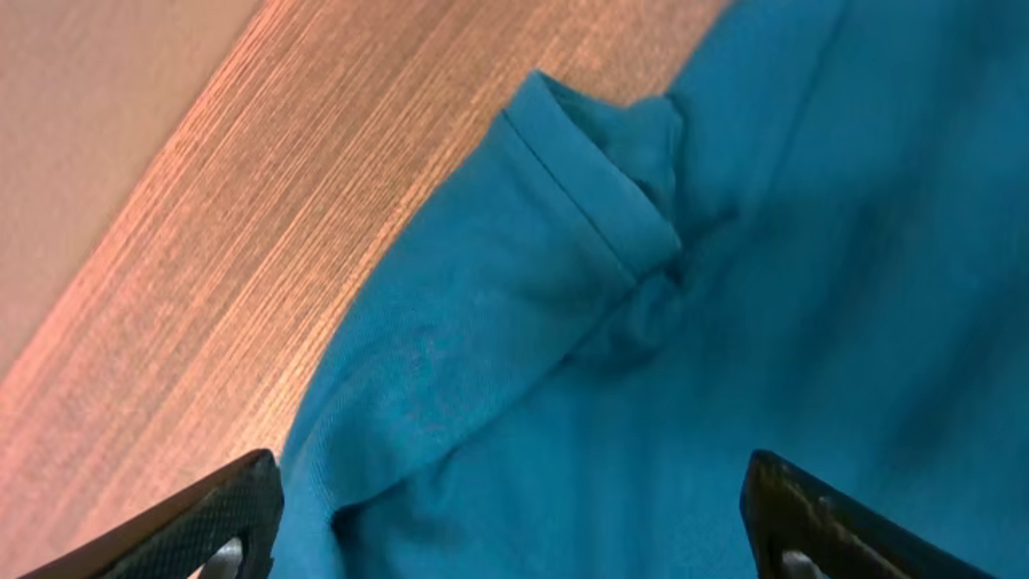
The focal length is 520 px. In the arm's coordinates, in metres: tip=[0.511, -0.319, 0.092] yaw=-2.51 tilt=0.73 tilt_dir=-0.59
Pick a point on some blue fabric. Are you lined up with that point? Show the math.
Blue fabric: pixel (701, 279)
Spot straight below the gripper: (590, 443)
Gap right in the image ≈ 0.041 m
Gap up in the image ≈ 0.057 m
Image right, in the arm's axes = (cos(yaw), sin(yaw)) = (cos(-2.51), sin(-2.51)) = (-0.807, -0.590)
Image up, in the arm's axes = (-sin(yaw), cos(yaw)) = (0.590, -0.807)
Move = gap right * image right + gap up * image up = 0.041 * (-0.807, -0.590) + 0.057 * (0.590, -0.807) = (0.001, -0.070) m
Target = tip + move = (0.511, -0.319) + (0.001, -0.070) = (0.512, -0.389) m
Distance to move = sqrt(0.001^2 + (-0.070)^2) = 0.070 m
Lined up (within 0.02 m)? 0.070 >= 0.02, so no
